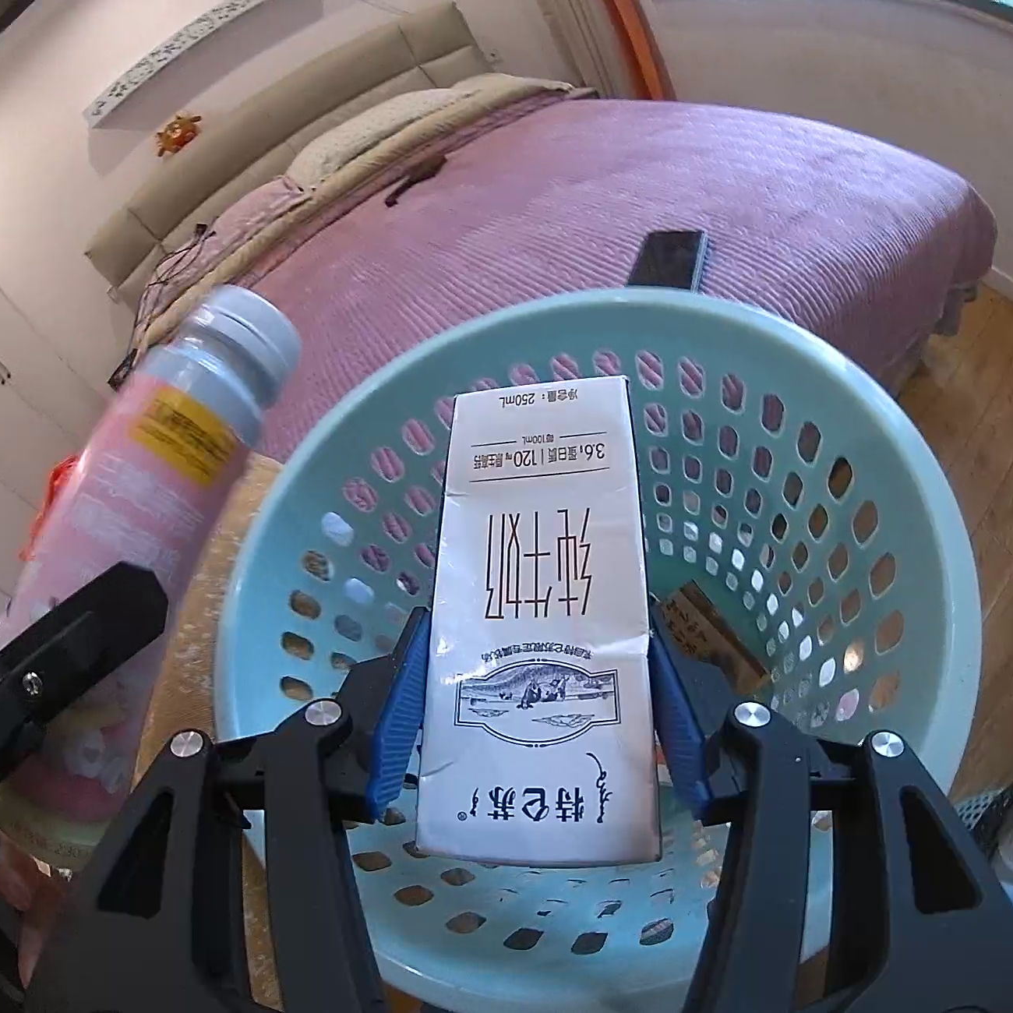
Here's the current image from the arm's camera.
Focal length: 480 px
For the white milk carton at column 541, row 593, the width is 5.2 centimetres.
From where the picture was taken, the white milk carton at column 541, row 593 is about 11.5 centimetres away.
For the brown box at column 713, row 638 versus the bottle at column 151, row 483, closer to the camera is the bottle.
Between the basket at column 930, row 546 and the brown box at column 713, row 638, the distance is 18.0 centimetres.
